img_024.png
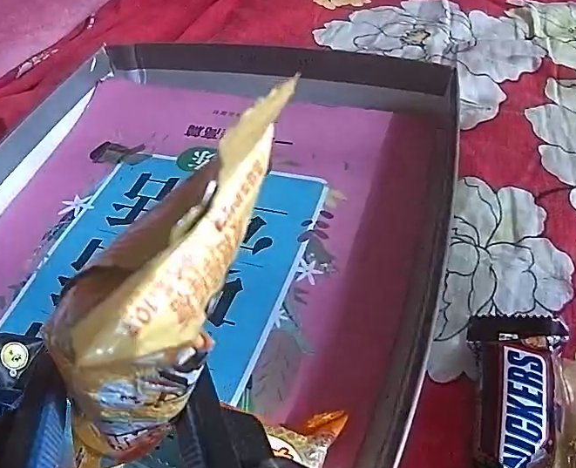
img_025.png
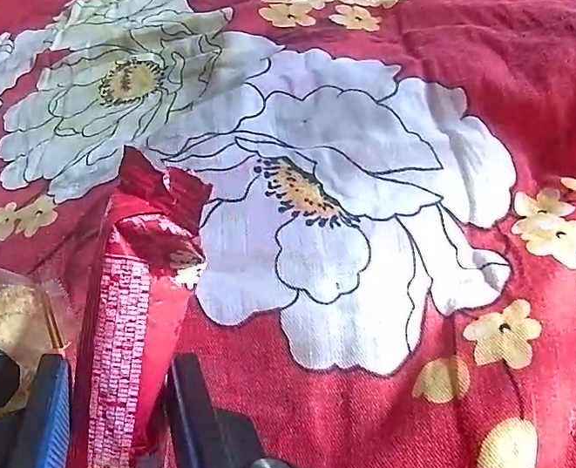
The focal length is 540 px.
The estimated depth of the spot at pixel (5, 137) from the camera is 27.9 cm.
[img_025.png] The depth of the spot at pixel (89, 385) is 9.8 cm.
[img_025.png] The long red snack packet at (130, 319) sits 9.9 cm from the camera.
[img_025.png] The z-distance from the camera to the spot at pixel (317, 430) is 14.4 cm.
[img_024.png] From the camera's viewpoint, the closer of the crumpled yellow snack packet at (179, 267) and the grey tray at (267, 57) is the crumpled yellow snack packet.
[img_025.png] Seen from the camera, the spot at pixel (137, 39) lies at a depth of 30.9 cm.
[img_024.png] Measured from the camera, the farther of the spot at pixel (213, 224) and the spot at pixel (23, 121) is the spot at pixel (23, 121).
